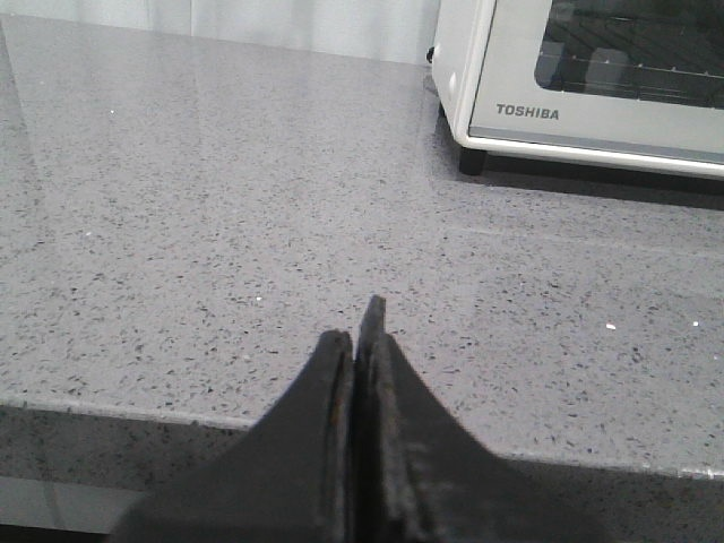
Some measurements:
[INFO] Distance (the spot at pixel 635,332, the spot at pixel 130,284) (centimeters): 22.3
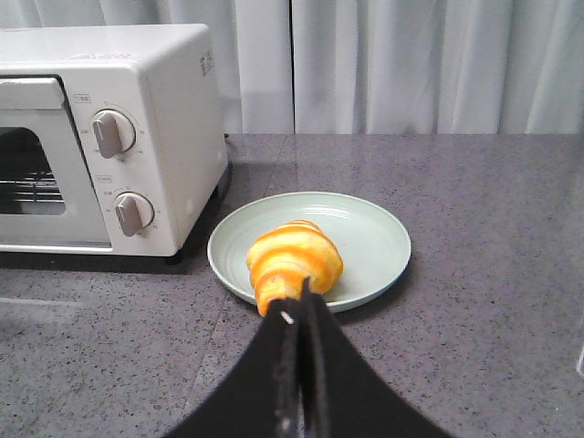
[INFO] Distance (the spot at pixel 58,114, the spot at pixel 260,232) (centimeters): 22.3
